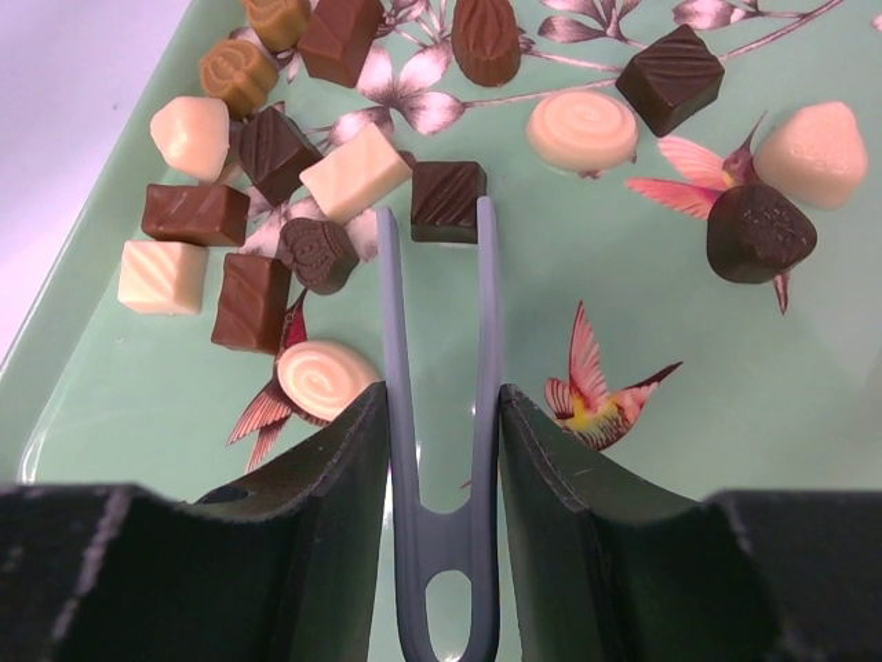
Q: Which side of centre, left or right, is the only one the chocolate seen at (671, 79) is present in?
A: right
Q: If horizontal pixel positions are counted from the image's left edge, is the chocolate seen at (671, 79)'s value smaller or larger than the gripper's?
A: larger
